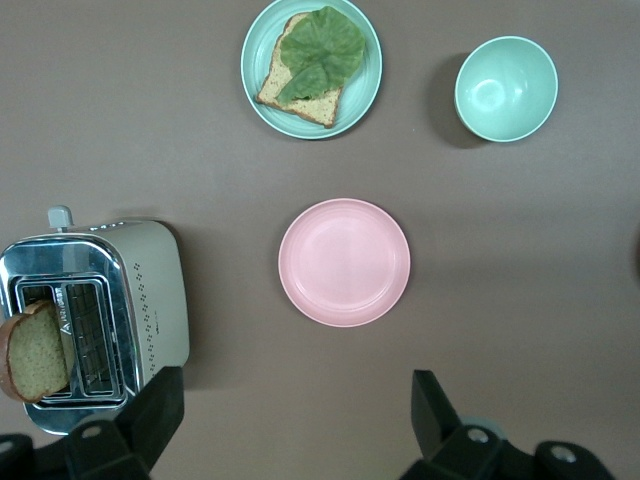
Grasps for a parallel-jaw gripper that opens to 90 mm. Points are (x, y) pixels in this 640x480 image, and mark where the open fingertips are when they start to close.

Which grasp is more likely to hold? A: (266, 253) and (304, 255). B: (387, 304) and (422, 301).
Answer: A

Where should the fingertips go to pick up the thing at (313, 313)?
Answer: [[274, 271], [298, 268]]

